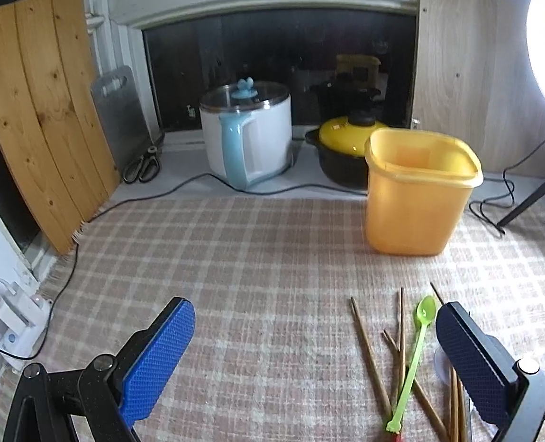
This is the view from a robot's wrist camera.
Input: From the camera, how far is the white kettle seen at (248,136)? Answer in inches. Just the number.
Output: 18
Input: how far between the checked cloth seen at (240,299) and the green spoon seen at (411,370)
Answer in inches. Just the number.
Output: 8
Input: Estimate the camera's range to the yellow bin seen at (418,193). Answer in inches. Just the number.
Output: 12
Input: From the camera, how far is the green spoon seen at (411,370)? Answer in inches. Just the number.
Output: 9
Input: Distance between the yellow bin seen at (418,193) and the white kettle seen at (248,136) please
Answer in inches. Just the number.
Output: 11
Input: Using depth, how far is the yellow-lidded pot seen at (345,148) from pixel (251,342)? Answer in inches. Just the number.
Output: 13
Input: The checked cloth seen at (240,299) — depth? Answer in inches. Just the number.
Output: 14
